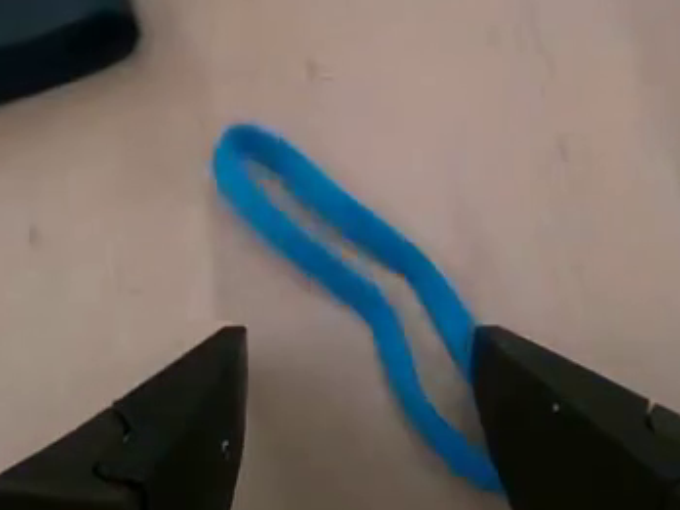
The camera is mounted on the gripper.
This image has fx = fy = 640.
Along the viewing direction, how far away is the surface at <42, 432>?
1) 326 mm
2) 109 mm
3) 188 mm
2)

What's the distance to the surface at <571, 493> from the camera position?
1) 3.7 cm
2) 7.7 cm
2)

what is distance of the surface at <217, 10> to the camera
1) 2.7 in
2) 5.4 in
2)

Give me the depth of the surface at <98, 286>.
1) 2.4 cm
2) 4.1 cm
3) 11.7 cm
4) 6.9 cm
3)

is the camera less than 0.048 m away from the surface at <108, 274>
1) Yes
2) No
2)

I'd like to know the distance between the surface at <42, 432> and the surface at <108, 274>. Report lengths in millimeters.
30 mm

